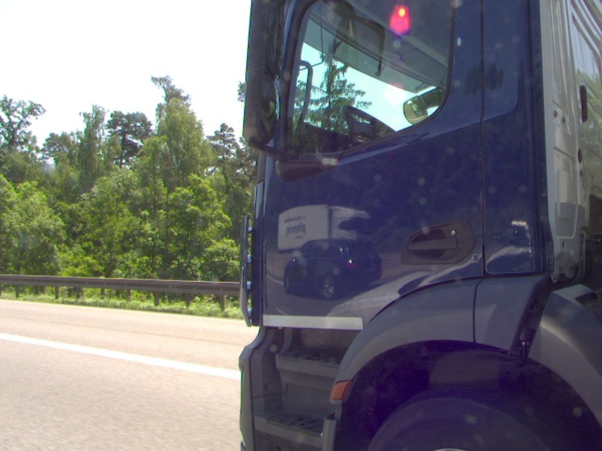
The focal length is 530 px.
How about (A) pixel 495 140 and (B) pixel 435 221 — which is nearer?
(A) pixel 495 140

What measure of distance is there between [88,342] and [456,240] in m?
8.66

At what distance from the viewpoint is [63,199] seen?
184 feet

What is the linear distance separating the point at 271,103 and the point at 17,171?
2460 inches

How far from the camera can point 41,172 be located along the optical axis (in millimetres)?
58192

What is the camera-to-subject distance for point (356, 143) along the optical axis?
2.60 m

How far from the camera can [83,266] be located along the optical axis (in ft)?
107

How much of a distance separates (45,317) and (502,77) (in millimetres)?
13458

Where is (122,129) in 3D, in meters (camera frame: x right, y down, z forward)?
(-21.15, -11.17, 69.18)

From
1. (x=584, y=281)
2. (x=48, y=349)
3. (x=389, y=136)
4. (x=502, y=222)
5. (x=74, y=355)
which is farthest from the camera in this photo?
(x=48, y=349)

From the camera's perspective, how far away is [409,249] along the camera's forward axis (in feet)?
6.59

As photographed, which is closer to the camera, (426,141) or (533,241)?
(533,241)

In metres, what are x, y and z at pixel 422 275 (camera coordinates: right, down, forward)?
(0.46, 0.18, 1.98)

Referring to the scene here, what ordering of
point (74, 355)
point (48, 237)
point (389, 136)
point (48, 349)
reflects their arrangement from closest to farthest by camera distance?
1. point (389, 136)
2. point (74, 355)
3. point (48, 349)
4. point (48, 237)

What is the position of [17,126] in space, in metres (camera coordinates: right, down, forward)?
(-33.57, -11.38, 70.71)

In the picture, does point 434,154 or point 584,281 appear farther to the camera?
point 434,154

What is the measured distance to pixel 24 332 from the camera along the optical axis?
1078 centimetres

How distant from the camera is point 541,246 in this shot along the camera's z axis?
1.68 m

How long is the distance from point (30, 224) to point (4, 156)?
32887mm

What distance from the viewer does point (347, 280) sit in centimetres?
222

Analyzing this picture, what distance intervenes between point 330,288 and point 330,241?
0.65 ft

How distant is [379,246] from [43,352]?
25.8ft

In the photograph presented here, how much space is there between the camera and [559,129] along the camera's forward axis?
1.66 metres
